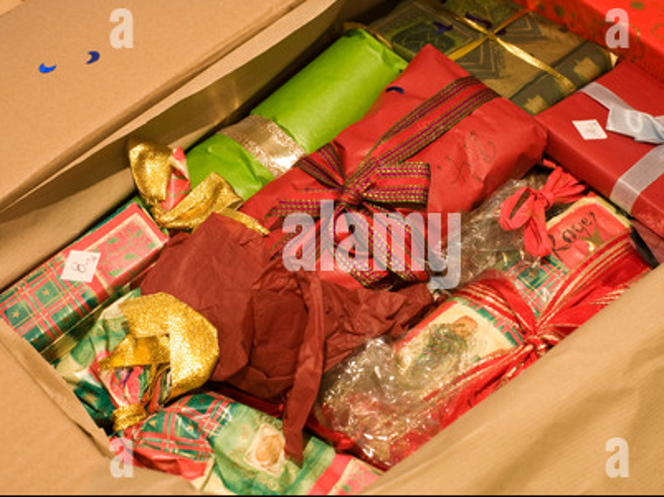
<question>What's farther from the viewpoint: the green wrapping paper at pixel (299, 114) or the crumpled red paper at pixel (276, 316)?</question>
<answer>the green wrapping paper</answer>
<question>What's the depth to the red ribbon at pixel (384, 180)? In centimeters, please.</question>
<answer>~65.6 centimeters</answer>
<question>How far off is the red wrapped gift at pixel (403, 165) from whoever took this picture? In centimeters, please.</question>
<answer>~65.4 centimeters</answer>
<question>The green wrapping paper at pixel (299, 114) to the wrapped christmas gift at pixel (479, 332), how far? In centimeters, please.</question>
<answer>~21.8 centimeters</answer>
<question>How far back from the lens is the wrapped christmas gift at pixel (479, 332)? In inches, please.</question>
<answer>~25.1 inches</answer>
